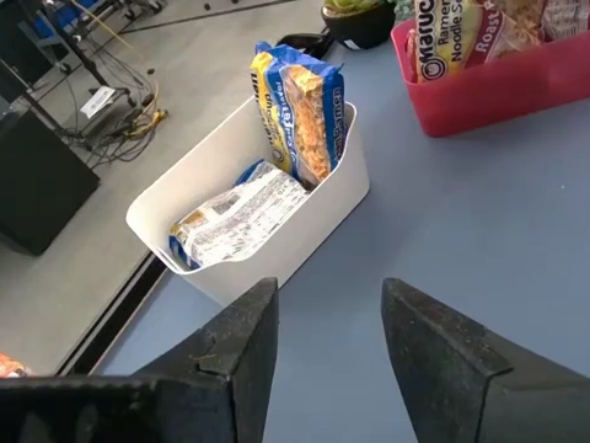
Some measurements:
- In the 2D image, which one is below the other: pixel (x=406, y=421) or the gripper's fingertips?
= pixel (x=406, y=421)
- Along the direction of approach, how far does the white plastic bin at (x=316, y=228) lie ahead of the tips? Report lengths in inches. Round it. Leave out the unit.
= 9
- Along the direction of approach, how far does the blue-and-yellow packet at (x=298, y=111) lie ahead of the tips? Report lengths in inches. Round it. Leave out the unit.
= 9
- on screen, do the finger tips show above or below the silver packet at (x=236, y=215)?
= below
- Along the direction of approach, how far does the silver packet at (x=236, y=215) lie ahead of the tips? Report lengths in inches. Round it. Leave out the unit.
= 10
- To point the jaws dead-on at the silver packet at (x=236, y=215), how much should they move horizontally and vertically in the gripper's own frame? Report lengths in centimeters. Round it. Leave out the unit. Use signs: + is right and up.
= (-6, -6)
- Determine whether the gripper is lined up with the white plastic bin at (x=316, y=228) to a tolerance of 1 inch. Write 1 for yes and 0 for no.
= 0
